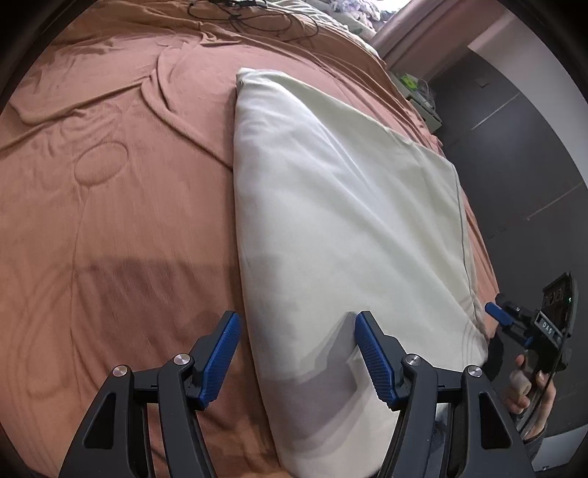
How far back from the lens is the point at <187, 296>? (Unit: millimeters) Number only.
122
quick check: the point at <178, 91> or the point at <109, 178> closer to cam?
point at <109, 178>
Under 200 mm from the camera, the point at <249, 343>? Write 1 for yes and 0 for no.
1
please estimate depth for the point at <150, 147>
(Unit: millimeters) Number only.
144
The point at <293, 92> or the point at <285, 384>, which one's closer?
point at <285, 384>
